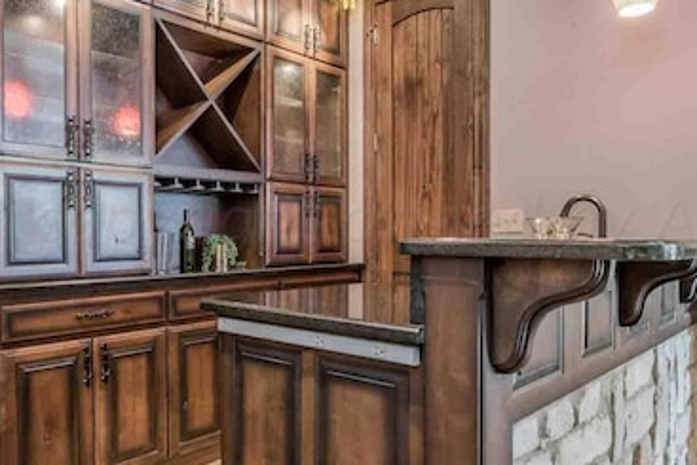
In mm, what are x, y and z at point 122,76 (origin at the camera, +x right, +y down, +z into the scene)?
(-1055, -724, 2560)

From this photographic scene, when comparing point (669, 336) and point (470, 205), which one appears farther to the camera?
point (470, 205)

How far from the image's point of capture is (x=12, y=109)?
217cm

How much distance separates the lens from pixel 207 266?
124 inches

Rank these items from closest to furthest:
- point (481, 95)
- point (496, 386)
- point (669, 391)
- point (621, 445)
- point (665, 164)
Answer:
point (496, 386) → point (621, 445) → point (669, 391) → point (665, 164) → point (481, 95)

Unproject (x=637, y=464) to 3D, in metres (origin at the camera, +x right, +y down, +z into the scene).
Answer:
(0.91, 0.74, 1.95)

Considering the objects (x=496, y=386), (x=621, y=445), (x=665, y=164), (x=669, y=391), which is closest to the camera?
(x=496, y=386)

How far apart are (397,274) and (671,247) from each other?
2.97 m

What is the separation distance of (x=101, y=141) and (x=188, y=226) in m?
0.81

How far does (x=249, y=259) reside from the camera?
133 inches

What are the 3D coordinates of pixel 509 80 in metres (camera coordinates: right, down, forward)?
(0.88, -0.85, 3.30)

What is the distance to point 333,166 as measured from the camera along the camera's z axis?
3863 millimetres

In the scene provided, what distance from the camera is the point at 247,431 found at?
4.91 feet

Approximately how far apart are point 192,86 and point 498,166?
177 cm

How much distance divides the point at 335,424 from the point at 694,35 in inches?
98.6

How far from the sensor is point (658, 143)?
285 centimetres

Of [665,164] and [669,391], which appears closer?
[669,391]

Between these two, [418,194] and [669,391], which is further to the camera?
[418,194]

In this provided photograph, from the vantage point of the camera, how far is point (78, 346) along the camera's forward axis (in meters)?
2.30

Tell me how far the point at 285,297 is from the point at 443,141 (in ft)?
7.13

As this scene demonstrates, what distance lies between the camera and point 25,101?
7.28ft

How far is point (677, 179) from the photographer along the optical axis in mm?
2800

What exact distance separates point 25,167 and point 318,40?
6.90 feet
